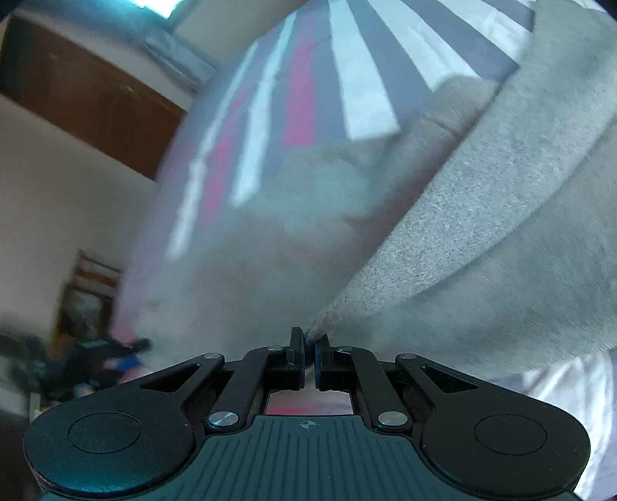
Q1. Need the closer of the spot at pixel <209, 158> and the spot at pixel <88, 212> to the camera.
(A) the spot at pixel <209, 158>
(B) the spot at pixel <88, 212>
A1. (A)

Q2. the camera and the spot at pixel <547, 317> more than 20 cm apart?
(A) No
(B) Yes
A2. (A)

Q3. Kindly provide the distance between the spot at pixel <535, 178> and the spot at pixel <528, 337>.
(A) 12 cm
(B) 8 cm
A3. (B)

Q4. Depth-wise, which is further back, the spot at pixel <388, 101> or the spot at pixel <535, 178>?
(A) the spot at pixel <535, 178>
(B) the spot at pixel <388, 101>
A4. (B)

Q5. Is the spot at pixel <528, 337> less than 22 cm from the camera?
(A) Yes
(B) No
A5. (A)

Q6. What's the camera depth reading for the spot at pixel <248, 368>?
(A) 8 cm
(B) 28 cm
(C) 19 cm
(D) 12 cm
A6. (A)

